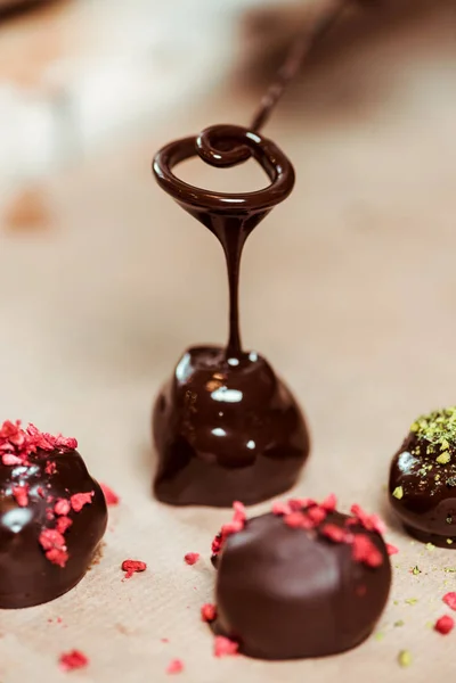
[request] How distant is the spot at pixel column 262, row 498 from the chocolate truffle at column 300, row 581?
1. 53 mm 2. 91 mm 3. 271 mm 4. 157 mm
[reply] 1.
[request] which one closer to camera, the spot at pixel column 238, row 572 or the spot at pixel column 262, row 498?
1. the spot at pixel column 262, row 498 2. the spot at pixel column 238, row 572
[reply] 2.
[request] Give an estimate of the distance between the spot at pixel column 333, row 412 and the spot at pixel column 5, row 454.
1. 64 mm 2. 95 mm 3. 44 mm 4. 139 mm
[reply] 2.
[request] Report the depth value at the chocolate truffle at column 300, row 581.
1. 254 mm 2. 121 mm 3. 58 mm
[reply] 1.
